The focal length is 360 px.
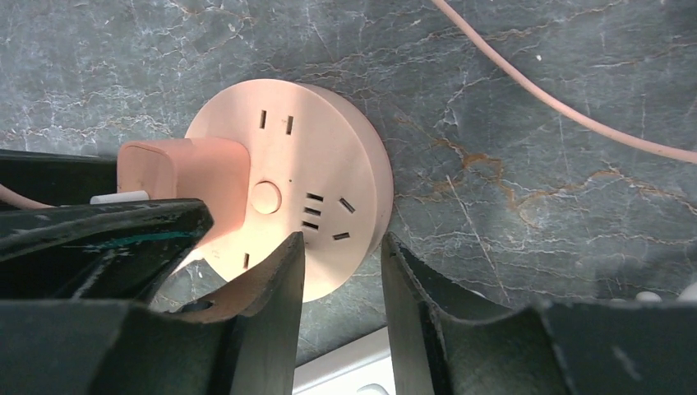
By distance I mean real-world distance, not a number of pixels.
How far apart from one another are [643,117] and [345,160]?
0.363ft

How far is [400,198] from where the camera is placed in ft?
0.544

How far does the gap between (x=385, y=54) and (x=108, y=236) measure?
4.91 inches

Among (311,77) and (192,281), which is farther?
(192,281)

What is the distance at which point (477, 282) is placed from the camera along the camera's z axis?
0.161 metres

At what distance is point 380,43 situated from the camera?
0.155 m

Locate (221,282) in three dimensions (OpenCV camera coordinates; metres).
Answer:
(-0.076, 0.051, 0.214)

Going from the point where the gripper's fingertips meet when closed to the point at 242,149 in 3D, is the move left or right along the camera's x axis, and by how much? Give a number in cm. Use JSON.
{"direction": "left", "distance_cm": 4.4}

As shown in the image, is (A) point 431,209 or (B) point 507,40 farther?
(A) point 431,209

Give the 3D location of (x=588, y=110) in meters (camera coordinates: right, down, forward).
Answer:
(0.092, -0.034, 0.134)

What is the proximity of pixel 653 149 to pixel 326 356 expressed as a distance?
0.170 meters

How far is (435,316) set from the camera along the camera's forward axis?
6.5 centimetres

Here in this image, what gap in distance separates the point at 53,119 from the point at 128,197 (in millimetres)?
176

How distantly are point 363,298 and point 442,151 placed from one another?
0.084 m

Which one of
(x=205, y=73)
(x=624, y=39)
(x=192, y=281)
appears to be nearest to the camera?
(x=624, y=39)

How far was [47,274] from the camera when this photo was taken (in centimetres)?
8.4

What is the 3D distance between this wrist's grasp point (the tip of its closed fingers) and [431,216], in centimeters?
4.3

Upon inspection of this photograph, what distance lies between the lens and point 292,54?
170 mm

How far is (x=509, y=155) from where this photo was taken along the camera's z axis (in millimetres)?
147

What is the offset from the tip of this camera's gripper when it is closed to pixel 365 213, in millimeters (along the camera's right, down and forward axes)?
(9, -11, -6)

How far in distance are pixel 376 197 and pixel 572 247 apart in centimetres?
8.4

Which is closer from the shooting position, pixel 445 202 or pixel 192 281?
pixel 445 202

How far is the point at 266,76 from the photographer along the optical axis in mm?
177

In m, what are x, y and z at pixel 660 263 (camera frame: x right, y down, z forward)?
(0.121, 0.025, 0.136)

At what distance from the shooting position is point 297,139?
147 mm

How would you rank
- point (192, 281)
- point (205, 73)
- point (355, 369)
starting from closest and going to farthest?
1. point (355, 369)
2. point (205, 73)
3. point (192, 281)

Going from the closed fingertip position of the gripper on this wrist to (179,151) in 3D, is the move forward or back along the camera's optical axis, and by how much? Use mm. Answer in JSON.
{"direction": "back", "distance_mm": 23}
